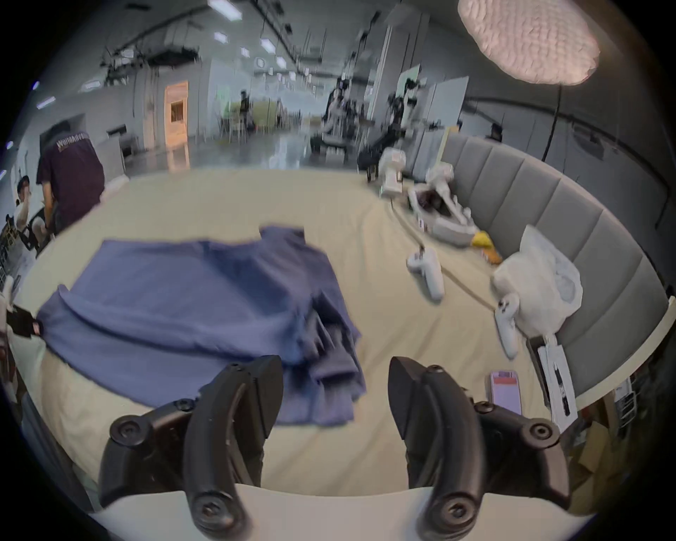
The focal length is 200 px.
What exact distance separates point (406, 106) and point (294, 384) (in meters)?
2.630

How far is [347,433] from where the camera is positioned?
17.4cm

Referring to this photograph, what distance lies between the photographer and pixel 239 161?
279.7 centimetres

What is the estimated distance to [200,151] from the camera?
338.4cm

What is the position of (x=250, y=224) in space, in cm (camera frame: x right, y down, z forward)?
(-20.6, -11.0, 43.4)

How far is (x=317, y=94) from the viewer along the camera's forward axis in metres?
4.507

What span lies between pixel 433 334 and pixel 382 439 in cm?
18.3

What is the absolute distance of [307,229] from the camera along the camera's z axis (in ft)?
1.487

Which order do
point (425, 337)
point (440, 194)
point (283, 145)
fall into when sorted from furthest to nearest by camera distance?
point (283, 145), point (440, 194), point (425, 337)

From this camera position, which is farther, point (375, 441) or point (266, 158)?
point (266, 158)

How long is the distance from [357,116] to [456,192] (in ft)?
11.237

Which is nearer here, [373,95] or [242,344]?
[242,344]

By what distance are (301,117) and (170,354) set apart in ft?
22.819

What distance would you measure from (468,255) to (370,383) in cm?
46.5

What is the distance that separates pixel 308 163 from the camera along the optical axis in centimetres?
288.6

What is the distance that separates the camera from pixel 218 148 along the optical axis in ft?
11.584

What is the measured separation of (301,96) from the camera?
14.786 feet

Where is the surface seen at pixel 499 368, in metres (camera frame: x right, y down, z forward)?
(0.284, 0.172, 0.248)

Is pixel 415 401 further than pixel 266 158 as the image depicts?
No

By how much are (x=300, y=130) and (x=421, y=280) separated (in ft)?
21.844

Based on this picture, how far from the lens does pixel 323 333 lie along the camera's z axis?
0.229 metres

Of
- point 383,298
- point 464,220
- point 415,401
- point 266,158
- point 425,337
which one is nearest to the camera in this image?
point 415,401

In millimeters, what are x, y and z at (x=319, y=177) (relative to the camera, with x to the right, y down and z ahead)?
(-80, -384, 766)
